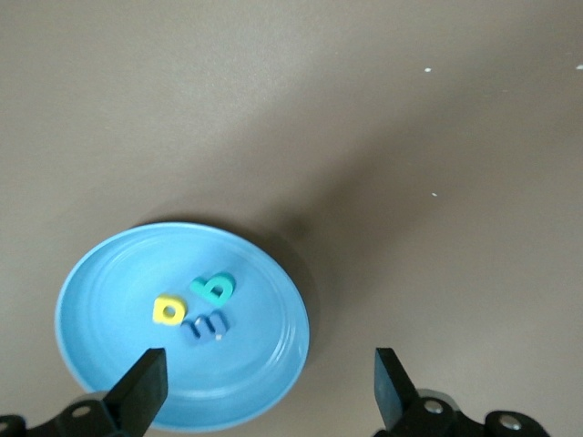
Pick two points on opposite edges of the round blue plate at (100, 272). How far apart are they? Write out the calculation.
Physical span ≈ 19.6 cm
Opposite edges: (75, 266), (294, 384)
Span in pixels = √((294 - 75)² + (384 - 266)²) = 249 px
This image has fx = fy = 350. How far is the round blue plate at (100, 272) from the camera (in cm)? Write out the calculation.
Distance from the camera = focal length · physical span / span in pixels = 350 · 19.6 / 249 = 27.6 cm
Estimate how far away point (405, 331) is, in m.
0.318
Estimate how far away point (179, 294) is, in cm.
28.8
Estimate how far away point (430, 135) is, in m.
0.264
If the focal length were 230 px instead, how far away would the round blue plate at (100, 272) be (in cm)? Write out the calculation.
Distance from the camera = focal length · physical span / span in pixels = 230 · 19.6 / 249 = 18.1 cm
